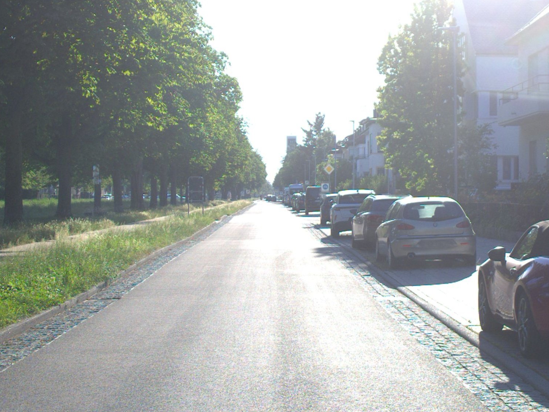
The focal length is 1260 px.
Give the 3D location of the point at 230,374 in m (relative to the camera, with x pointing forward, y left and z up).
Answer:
(10.43, 0.36, -1.38)

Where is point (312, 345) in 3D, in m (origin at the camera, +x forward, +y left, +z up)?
(12.53, -0.37, -1.38)

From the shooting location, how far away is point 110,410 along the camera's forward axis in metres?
8.91

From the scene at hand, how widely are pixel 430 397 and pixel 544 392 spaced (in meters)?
0.93

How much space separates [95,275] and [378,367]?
1030cm

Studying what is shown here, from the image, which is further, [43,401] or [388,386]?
[388,386]

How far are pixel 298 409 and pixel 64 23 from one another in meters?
22.7

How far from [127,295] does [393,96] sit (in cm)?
4126

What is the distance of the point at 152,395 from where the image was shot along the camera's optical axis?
376 inches

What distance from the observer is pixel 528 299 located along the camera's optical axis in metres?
11.5

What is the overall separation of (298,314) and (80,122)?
37.9 meters

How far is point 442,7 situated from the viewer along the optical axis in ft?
190

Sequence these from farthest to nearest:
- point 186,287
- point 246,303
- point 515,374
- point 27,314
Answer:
1. point 186,287
2. point 246,303
3. point 27,314
4. point 515,374

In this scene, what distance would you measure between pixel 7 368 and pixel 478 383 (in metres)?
4.22

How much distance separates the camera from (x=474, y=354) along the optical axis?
1206 centimetres

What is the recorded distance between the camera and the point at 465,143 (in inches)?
2049

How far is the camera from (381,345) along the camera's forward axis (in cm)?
1265

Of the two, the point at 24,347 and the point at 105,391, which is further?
the point at 24,347

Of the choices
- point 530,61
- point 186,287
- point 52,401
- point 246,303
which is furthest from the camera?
point 530,61

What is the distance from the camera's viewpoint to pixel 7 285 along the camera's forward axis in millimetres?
17502

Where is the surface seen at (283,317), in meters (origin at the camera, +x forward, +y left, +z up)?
(15.57, -0.12, -1.36)

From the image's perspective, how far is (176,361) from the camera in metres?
11.4

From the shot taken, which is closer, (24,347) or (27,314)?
(24,347)
